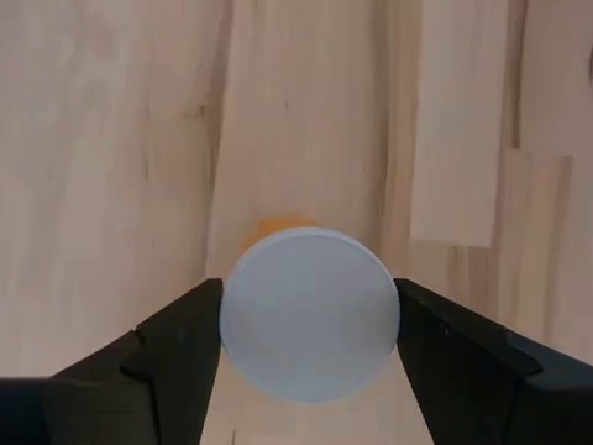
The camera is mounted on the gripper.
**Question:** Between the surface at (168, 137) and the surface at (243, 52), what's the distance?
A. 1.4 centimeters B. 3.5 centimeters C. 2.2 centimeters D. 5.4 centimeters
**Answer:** D. 5.4 centimeters

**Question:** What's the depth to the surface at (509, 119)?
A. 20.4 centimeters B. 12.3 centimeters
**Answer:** A. 20.4 centimeters

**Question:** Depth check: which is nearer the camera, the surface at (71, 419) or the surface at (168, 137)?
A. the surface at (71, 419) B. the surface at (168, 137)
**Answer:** A. the surface at (71, 419)

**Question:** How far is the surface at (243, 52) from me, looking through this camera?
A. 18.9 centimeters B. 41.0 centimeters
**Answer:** A. 18.9 centimeters

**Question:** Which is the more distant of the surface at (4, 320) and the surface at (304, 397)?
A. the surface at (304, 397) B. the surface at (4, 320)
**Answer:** B. the surface at (4, 320)

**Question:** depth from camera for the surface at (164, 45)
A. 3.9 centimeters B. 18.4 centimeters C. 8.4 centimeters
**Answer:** B. 18.4 centimeters

